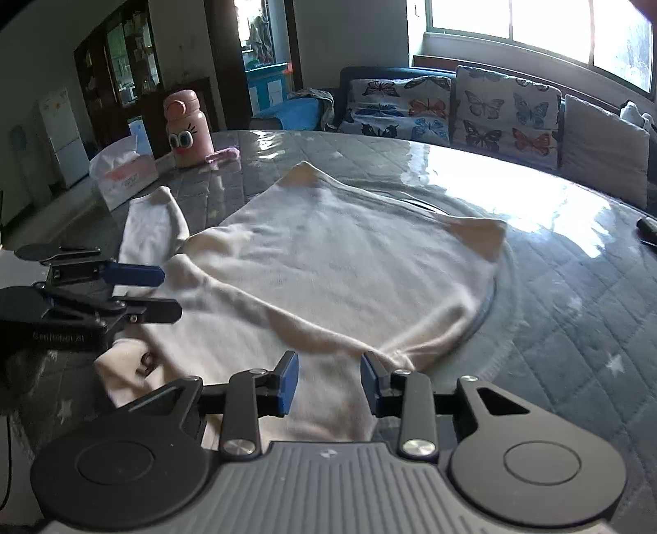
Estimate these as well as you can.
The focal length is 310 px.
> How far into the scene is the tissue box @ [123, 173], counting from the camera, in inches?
17.1
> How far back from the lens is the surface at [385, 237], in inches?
11.9
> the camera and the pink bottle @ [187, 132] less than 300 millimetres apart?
no
